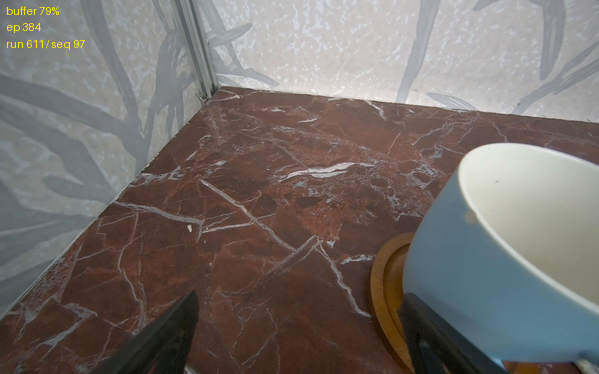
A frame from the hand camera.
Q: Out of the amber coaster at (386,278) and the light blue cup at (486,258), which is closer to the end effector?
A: The light blue cup.
